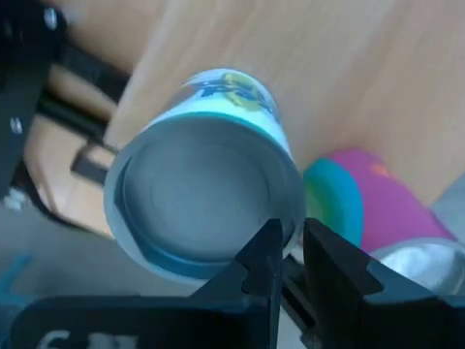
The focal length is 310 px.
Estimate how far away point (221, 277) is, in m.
0.064
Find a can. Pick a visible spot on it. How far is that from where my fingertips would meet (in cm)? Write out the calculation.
Where the fingertips would meet: pixel (288, 232), depth ≈ 11.0 cm
Can: pixel (203, 178), depth ≈ 11.3 cm
Forward = object depth - fingertip depth = 11.3 - 11.0 = 0.3 cm
Right of the fingertips ≈ -3.0 cm
Down from the fingertips ≈ -1.9 cm
Distance = sqrt(forward^2 + right^2 + down^2) = sqrt(0.3^2 + (-3.0)^2 + (-1.9)^2) = 3.6 cm
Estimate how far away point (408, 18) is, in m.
0.154
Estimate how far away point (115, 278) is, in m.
1.557
